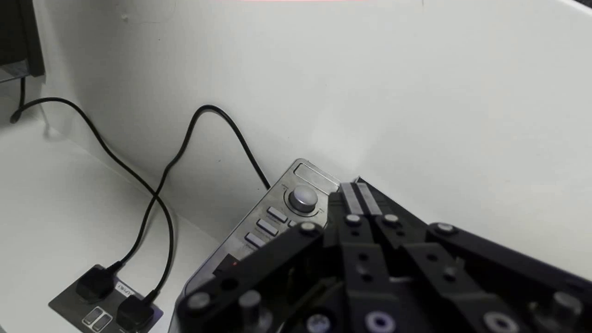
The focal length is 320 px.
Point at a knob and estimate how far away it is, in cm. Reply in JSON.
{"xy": [303, 198], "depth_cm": 36.0}
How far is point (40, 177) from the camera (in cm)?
62.4
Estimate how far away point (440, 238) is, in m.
0.12
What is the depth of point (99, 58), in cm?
53.2
